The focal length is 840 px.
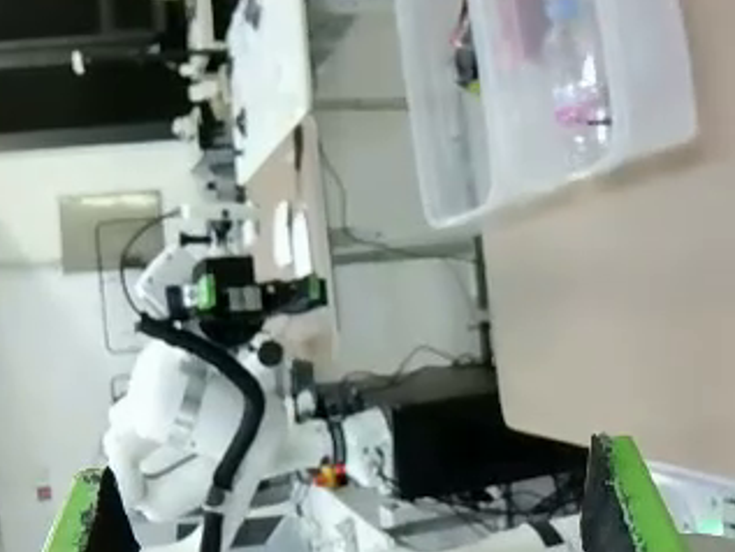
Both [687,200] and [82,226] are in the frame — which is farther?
[82,226]

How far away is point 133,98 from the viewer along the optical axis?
4.758m

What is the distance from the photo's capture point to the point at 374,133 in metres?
3.276

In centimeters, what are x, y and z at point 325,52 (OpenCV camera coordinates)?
(-17.2, -94.3, 346.6)

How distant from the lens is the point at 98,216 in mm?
4774

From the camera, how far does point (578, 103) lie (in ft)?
2.771

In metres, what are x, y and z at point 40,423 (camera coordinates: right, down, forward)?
(-1.972, 0.896, 4.787)

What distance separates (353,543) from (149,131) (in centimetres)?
344.9

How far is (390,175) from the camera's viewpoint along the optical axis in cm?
328.2

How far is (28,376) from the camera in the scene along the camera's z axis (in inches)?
187.14

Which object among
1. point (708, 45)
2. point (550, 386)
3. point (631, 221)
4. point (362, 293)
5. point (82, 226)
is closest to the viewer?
point (708, 45)

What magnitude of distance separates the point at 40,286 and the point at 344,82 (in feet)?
7.853

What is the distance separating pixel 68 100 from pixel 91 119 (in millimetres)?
180

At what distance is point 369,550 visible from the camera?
1.889m

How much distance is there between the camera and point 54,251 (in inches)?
186.15

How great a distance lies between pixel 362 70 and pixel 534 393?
2629mm

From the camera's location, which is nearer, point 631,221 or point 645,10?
point 645,10

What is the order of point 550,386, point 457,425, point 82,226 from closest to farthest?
point 550,386 → point 457,425 → point 82,226

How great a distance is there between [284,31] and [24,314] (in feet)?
10.366

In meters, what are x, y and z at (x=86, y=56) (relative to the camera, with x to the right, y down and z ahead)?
(-1.643, -1.292, 4.658)

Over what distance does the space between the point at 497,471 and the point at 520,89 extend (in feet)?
4.208

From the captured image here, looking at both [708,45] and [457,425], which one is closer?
[708,45]

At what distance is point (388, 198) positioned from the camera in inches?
129.24
